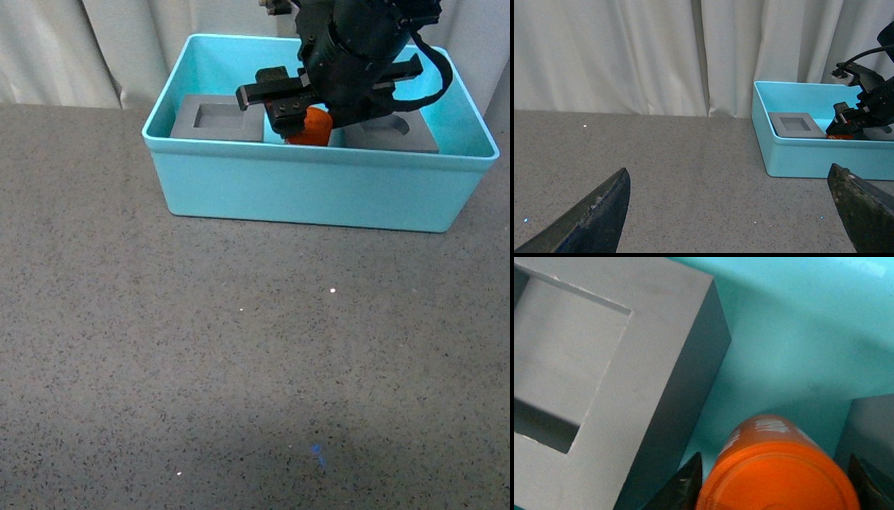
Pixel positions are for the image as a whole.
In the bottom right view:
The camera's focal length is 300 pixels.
Fingertips: closer than 6 cm to the orange cylinder at [777, 506]? Write 1 for yes and 0 for no.
1
